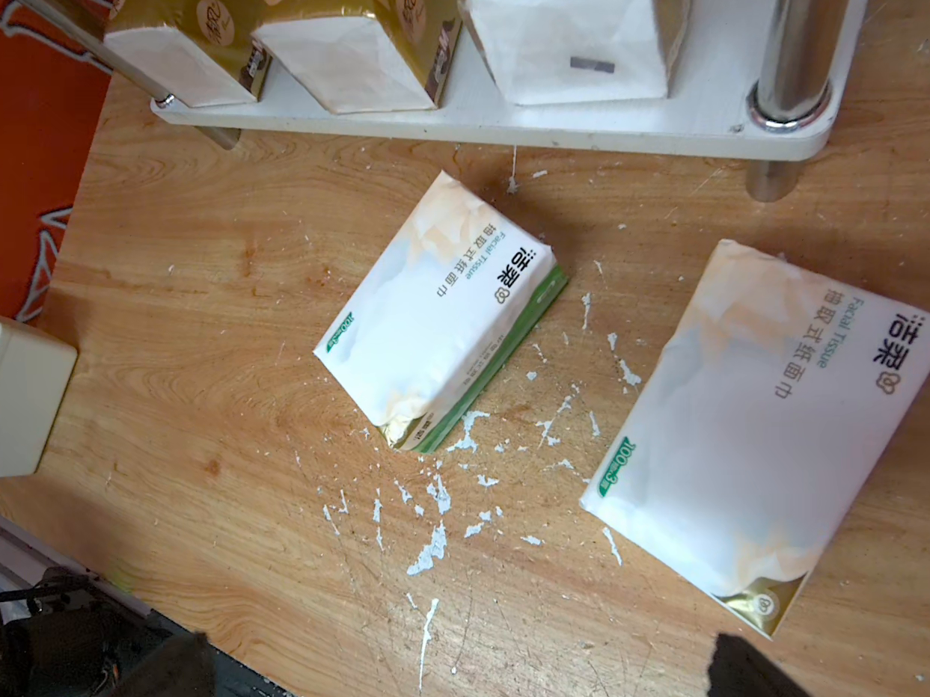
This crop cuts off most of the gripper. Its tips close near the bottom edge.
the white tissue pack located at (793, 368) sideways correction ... Right by 13.2 centimetres
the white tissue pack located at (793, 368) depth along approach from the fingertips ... 12.4 centimetres
